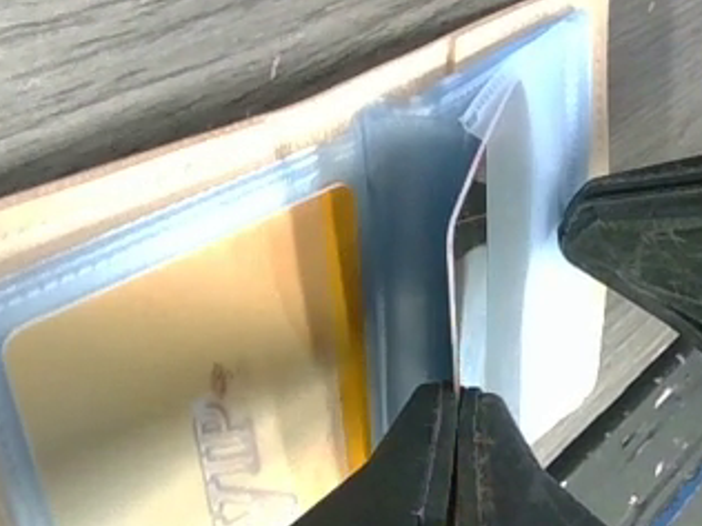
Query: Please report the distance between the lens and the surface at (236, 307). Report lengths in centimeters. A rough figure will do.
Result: 14 cm.
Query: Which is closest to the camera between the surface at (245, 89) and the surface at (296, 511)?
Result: The surface at (245, 89).
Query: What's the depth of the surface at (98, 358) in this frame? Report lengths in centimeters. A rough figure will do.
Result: 13 cm.
